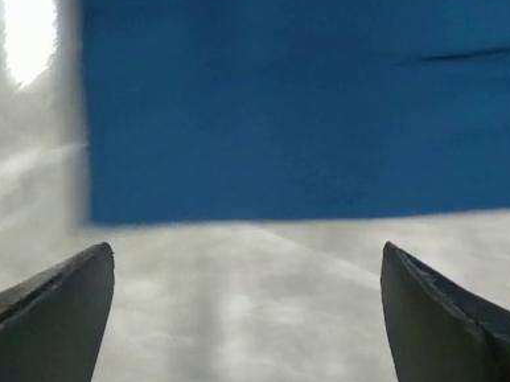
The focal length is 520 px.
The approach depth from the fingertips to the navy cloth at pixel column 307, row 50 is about 17 centimetres.
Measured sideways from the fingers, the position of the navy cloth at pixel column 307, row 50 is 3 centimetres right.
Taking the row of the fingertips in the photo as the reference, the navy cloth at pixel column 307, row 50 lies above it.
